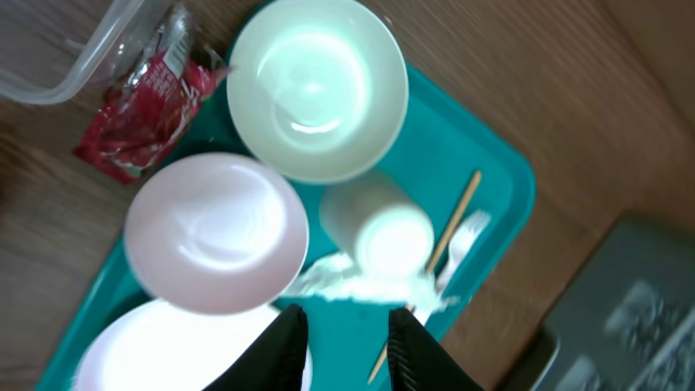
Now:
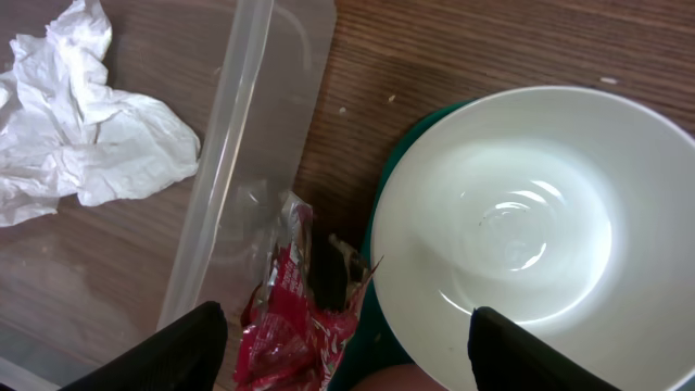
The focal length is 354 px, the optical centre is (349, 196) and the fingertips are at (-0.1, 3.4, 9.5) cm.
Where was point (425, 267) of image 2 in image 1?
[257, 95]
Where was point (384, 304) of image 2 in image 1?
[232, 97]
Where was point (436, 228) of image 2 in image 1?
[270, 72]
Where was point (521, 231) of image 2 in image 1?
[320, 91]
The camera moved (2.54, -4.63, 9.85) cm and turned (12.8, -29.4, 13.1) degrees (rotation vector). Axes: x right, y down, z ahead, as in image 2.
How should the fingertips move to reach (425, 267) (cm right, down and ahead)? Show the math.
Match in image 1: (257, 95)
Lens distortion: small
With the camera's turn undone = (257, 95) rotated by (-12.8, 29.4, -13.1) degrees = (431, 180)
Shift in y = 180 - 267 = -87 px
Pixels from centre = 180 - 196 = -16 px
Depth = (focal length * move down - pixels from centre * move ahead) / shift = (354 * (-4.63) - (-16) * 9.85) / (-87) = (-1639.02 - (-157.6)) / (-87) = -1481.42 / (-87) = 17.0 cm
Right of the camera = (x - centre x) * depth / focal length = (425 - 349) * 17.0 / 354 = 3.6 cm
Down from the camera = (y - centre y) * depth / focal length = (267 - 196) * 17.0 / 354 = 3.4 cm
Offset = (right, down, depth) - fingertips = (3.6, 3.4, 17.0) - (-0.1, 3.4, 9.5) = (3.7, 0.0, 7.5) cm
Is that point where the fingertips would close? no
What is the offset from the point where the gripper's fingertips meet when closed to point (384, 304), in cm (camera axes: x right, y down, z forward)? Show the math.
Match in image 1: (232, 97)
Lens distortion: small
With the camera's turn undone = (232, 97) rotated by (-12.8, 29.4, -13.1) degrees = (409, 188)
Shift in y = 188 - 304 = -116 px
Pixels from centre = 188 - 196 = -8 px
Depth = (focal length * move down - pixels from centre * move ahead) / shift = (354 * (-4.63) - (-8) * 9.85) / (-116) = (-1639.02 - (-78.8)) / (-116) = -1560.22 / (-116) = 13.5 cm
Right of the camera = (x - centre x) * depth / focal length = (384 - 349) * 13.5 / 354 = 1.3 cm
Down from the camera = (y - centre y) * depth / focal length = (304 - 196) * 13.5 / 354 = 4.1 cm
Offset = (right, down, depth) - fingertips = (1.3, 4.1, 13.5) - (-0.1, 3.4, 9.5) = (1.4, 0.7, 4.0) cm
Is that point where the fingertips would close? no
